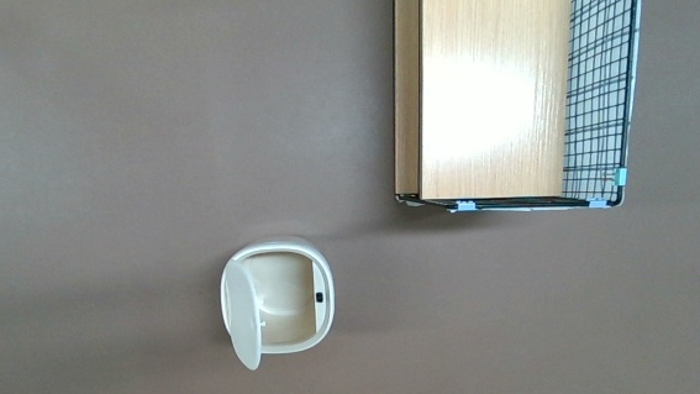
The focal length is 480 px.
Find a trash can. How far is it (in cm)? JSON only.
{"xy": [287, 298], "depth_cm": 69.5}
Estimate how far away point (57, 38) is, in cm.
64.6
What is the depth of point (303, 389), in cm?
72.4
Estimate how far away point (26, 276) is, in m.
0.694
